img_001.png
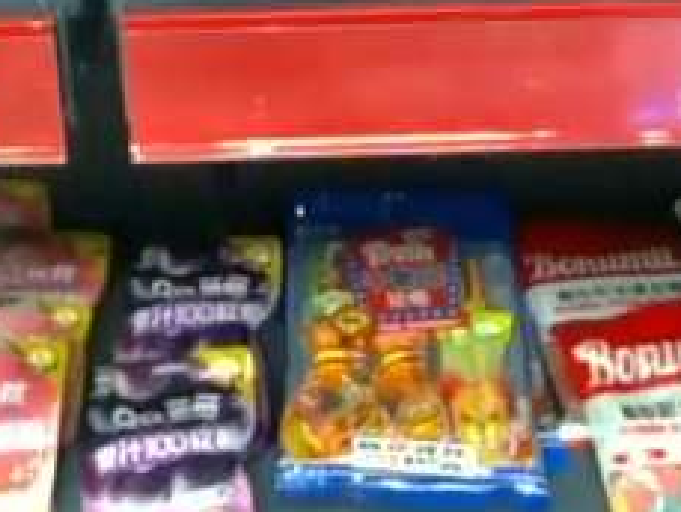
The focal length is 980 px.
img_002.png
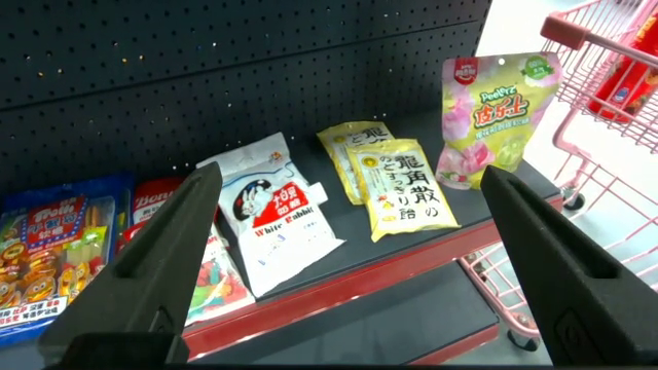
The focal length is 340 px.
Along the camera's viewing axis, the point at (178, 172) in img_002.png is 59 cm out.
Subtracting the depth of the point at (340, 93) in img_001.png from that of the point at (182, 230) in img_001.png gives 46 cm.
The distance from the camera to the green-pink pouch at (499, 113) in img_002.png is 48 cm.
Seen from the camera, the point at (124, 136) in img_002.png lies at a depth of 51 cm.
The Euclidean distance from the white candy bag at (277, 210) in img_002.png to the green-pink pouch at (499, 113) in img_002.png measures 35 cm.
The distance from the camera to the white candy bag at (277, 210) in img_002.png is 47 cm.
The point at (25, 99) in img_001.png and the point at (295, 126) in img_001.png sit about 7 cm from each other.
